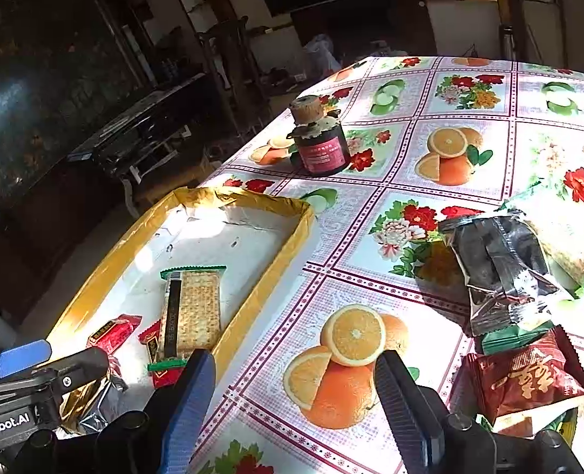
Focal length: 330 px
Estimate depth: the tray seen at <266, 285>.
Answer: 23.7 cm
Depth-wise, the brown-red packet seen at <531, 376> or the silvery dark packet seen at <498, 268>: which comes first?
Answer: The brown-red packet
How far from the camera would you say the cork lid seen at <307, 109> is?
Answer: 33.4 cm
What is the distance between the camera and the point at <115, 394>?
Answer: 22.0 cm
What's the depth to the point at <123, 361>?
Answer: 26.5 cm
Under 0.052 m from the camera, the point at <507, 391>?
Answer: No
